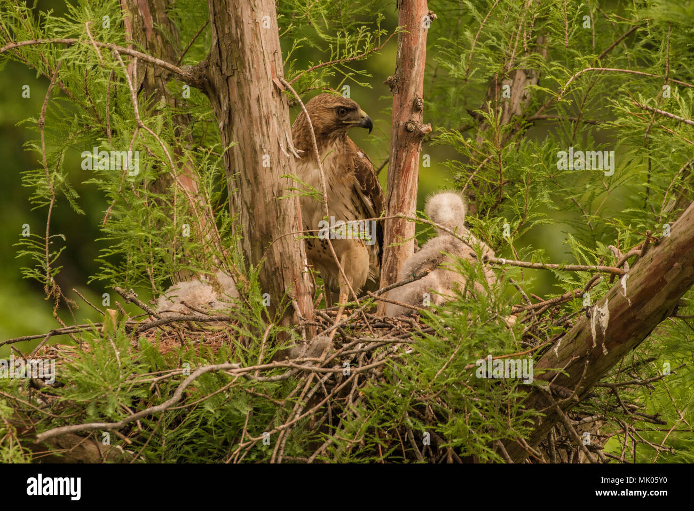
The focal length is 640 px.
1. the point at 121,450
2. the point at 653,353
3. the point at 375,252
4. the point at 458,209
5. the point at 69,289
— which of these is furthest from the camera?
the point at 69,289

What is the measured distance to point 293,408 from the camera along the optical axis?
2.39 meters

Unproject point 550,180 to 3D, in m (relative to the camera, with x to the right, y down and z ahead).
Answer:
(1.13, -0.41, 3.53)

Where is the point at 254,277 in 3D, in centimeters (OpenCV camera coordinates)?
(-34, 8, 236)

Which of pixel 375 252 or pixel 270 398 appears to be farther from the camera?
pixel 375 252

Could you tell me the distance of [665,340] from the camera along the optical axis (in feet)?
9.28

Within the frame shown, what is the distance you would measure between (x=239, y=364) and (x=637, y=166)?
2488mm

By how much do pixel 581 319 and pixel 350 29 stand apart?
2807 mm

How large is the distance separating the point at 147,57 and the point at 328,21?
1948 millimetres

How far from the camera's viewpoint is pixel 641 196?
3676mm

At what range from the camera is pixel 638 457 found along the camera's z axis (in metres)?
3.32

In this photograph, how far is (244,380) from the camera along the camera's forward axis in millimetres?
2137

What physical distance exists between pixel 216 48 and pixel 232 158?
44 centimetres

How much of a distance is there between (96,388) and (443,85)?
335 centimetres

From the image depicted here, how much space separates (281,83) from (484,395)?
4.73 feet

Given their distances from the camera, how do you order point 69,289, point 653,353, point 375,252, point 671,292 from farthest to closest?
point 69,289
point 375,252
point 653,353
point 671,292

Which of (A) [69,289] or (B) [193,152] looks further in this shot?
(A) [69,289]

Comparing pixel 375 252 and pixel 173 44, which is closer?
pixel 173 44

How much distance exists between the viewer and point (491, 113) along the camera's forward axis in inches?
123

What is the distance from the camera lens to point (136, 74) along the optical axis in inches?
148

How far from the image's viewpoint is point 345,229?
2.60m

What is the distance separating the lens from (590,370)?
2191 millimetres
